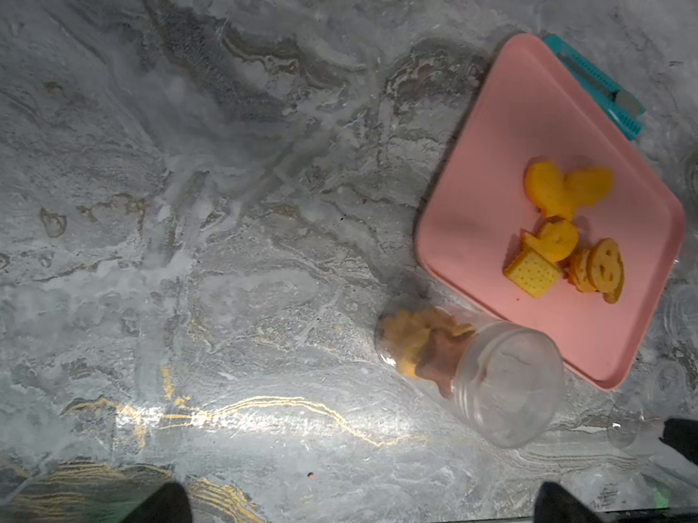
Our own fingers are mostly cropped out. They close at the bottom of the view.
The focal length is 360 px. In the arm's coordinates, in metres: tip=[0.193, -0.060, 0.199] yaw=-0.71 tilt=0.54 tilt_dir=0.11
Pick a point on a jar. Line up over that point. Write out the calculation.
Jar: at (480, 363)
Spot straight below the gripper: (268, 356)
Gap right in the picture ≈ 0.095 m
Gap up in the picture ≈ 0.012 m
Picture right, in the arm's axes = (cos(yaw), sin(yaw)) = (cos(-0.71), sin(-0.71)) = (0.758, -0.652)
Picture up, in the arm's axes = (-sin(yaw), cos(yaw)) = (0.652, 0.758)
Move = gap right × picture right + gap up × picture up = 0.095 × (0.758, -0.652) + 0.012 × (0.652, 0.758) = (0.080, -0.053) m
Goal = tip + move = (0.193, -0.060) + (0.080, -0.053) = (0.273, -0.113) m
Distance to move = √(0.080² + (-0.053)²) = 0.096 m
Lined up before the move (within 0.02 m)? 0.096 ≥ 0.02, so no
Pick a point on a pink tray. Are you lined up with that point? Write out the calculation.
Pink tray: at (534, 117)
Spot straight below the gripper: (268, 356)
Gap right in the picture ≈ 0.243 m
Gap up in the picture ≈ 0.191 m
Picture right, in the arm's axes = (cos(yaw), sin(yaw)) = (cos(-0.71), sin(-0.71)) = (0.758, -0.652)
Picture up, in the arm's axes = (-sin(yaw), cos(yaw)) = (0.652, 0.758)
Move = gap right × picture right + gap up × picture up = 0.243 × (0.758, -0.652) + 0.191 × (0.652, 0.758) = (0.309, -0.014) m
Goal = tip + move = (0.193, -0.060) + (0.309, -0.014) = (0.502, -0.074) m
Distance to move = √(0.309² + (-0.014)²) = 0.309 m
Lined up (within 0.02 m)? 0.309 ≥ 0.02, so no
